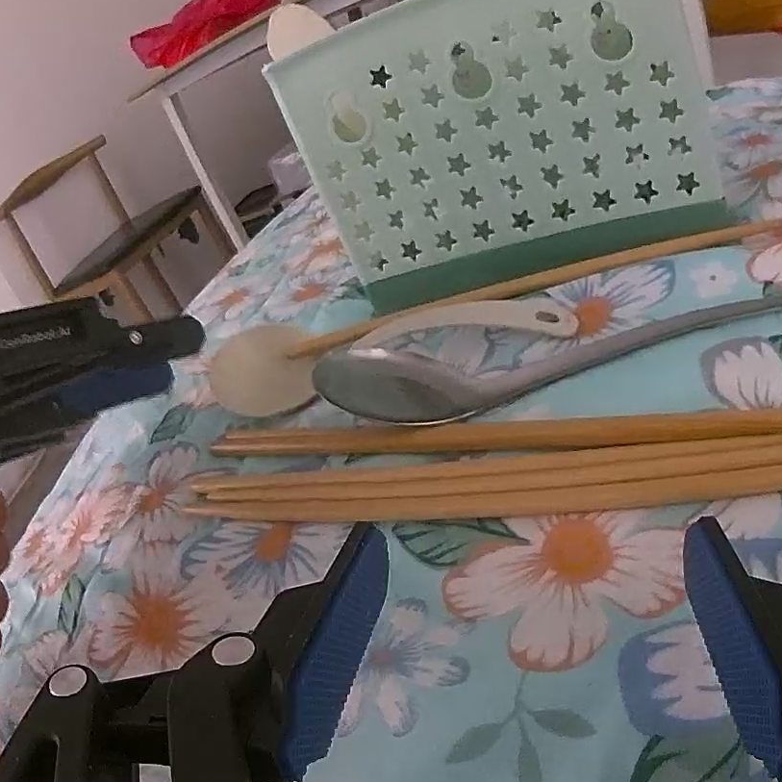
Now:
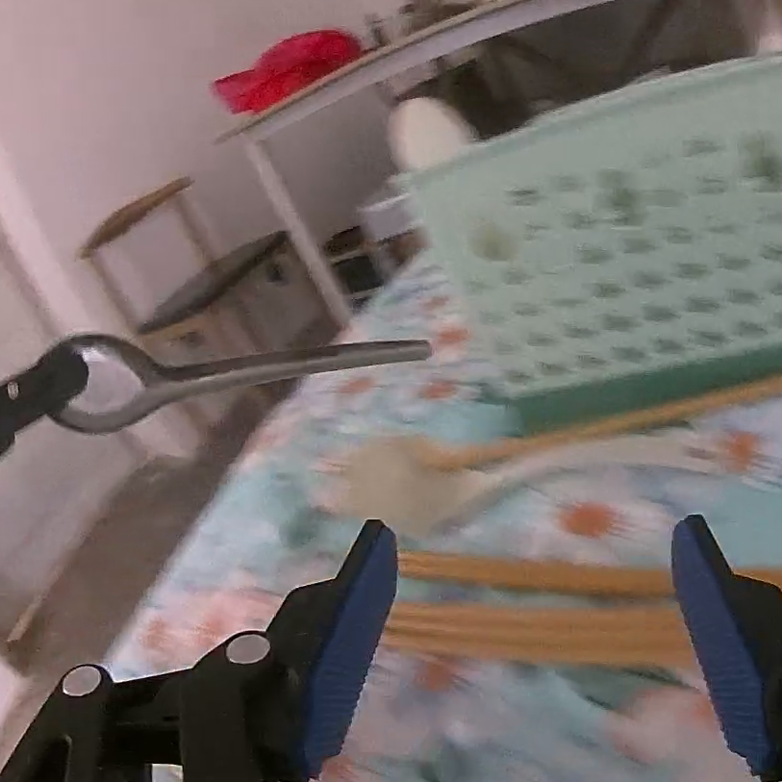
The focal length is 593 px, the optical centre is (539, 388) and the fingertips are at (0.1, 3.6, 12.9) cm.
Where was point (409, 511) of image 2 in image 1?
[265, 396]
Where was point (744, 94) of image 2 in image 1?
out of view
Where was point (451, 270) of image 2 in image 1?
[309, 155]
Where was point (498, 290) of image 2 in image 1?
[355, 172]
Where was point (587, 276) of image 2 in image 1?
[440, 152]
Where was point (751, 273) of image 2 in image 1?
[603, 143]
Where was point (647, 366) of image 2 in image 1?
[502, 242]
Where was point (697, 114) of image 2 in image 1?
out of view
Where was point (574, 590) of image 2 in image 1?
[412, 448]
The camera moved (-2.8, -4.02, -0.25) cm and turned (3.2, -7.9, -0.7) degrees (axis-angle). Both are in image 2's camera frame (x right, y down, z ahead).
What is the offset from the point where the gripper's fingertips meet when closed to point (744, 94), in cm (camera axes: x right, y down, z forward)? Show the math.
In image 1: out of view, so can't triangulate
Depth by eye ≈ 18.7 cm
Right of the camera ≈ 7.4 cm
Down from the camera ≈ -10.6 cm
From the fingertips = (right, down, depth) − fingertips = (7.4, -10.6, 18.7) − (0.1, 3.6, 12.9) = (7.3, -14.2, 5.8) cm
Between the fingers? no
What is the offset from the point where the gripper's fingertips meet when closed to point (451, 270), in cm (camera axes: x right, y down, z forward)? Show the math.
In image 1: (309, 155)
Lens distortion: too large to triangulate
Depth by eye ≈ 25.7 cm
Right of the camera = (x − centre x) × depth / focal length = (451 − 539) × 25.7 / 593 = -3.8 cm
Down from the camera = (y − centre y) × depth / focal length = (270 − 388) × 25.7 / 593 = -5.1 cm
From the fingertips = (right, down, depth) − fingertips = (-3.8, -5.1, 25.7) − (0.1, 3.6, 12.9) = (-3.9, -8.7, 12.8) cm
Between the fingers? no
